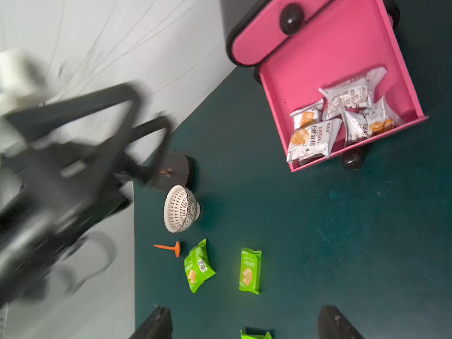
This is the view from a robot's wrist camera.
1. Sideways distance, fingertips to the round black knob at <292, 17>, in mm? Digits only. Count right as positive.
65
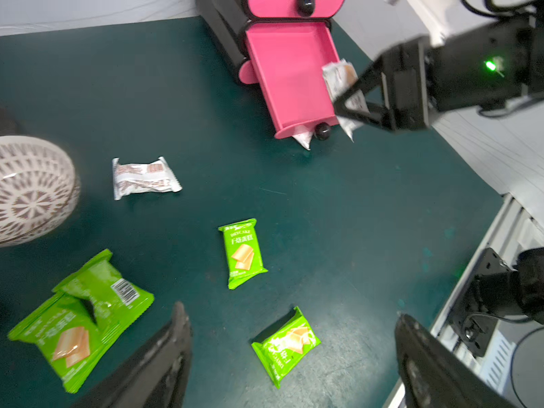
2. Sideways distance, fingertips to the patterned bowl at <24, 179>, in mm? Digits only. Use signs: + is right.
-309
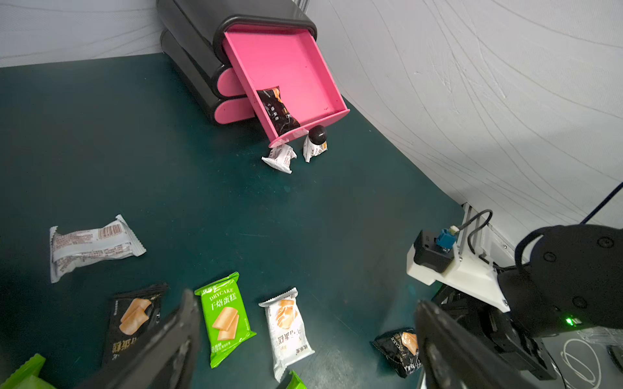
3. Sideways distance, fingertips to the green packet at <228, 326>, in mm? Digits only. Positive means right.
-92
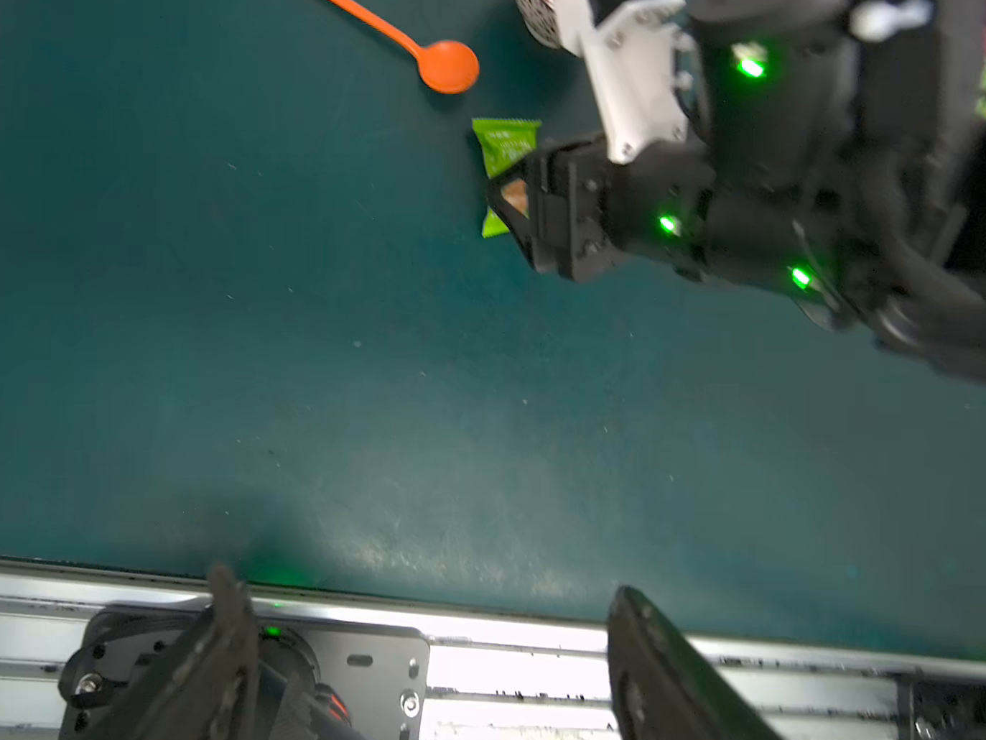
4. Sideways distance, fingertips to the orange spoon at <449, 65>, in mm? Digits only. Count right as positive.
11
